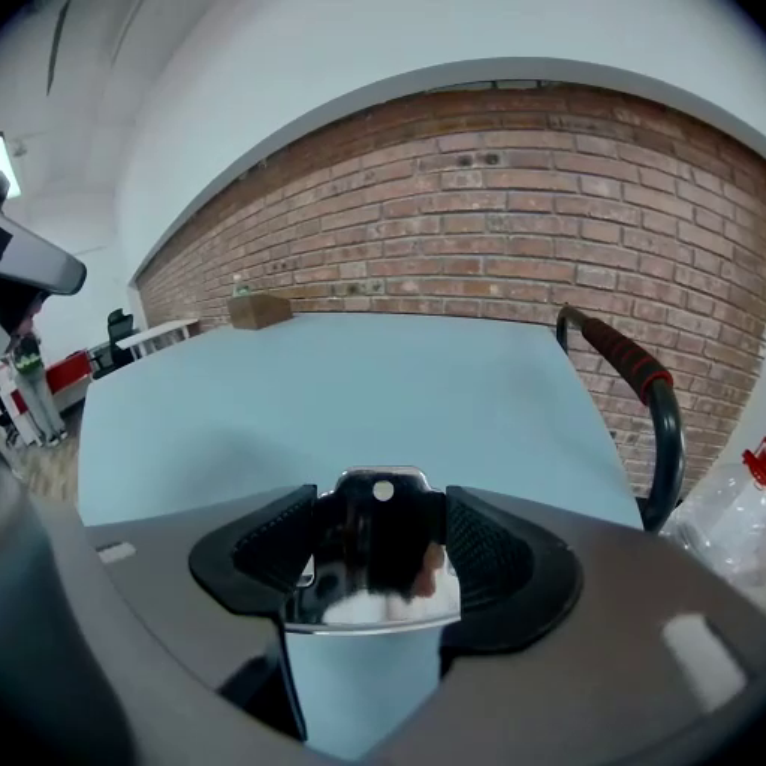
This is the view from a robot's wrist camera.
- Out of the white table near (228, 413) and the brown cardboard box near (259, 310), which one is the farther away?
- It's the brown cardboard box.
